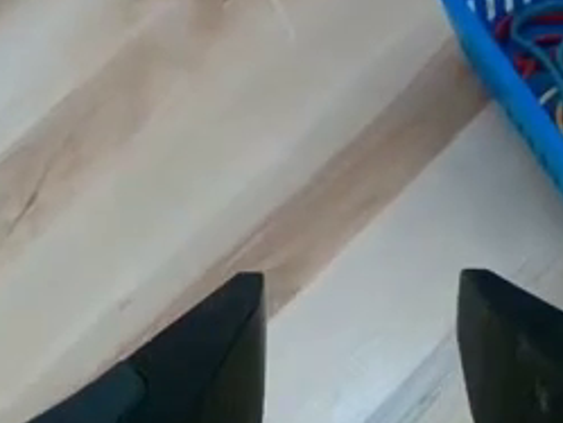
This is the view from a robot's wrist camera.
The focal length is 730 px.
d(the surface at x=68, y=193, the surface at x=157, y=363) (centimetres):
21
camera range to the surface at x=448, y=105 (centimetres):
25
closer one (the surface at x=322, y=281, the surface at x=68, y=193):
surface at x=322, y=281
the surface at x=5, y=175 depth (centimetres):
29
nearer of the surface at x=41, y=220 and the surface at x=157, y=363:
surface at x=157, y=363
